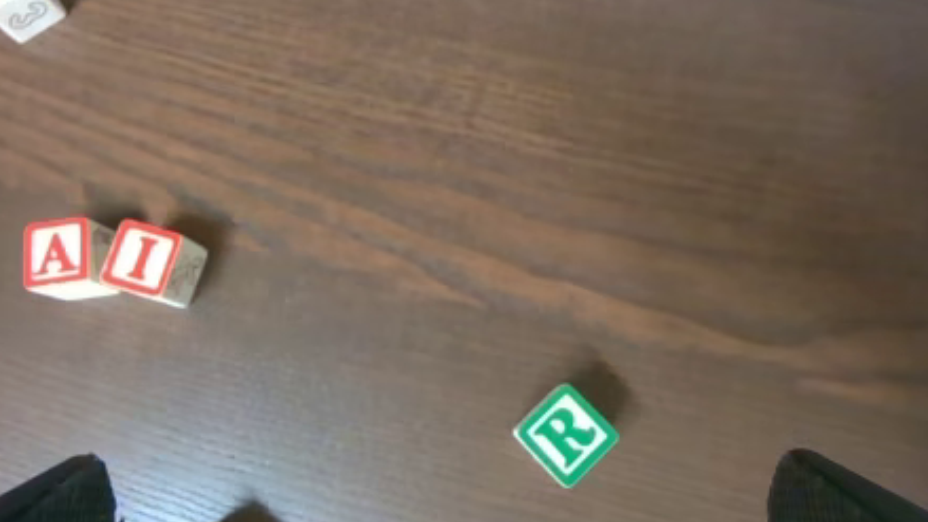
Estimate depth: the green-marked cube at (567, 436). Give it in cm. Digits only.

26.9

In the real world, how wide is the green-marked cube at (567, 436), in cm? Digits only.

3.1

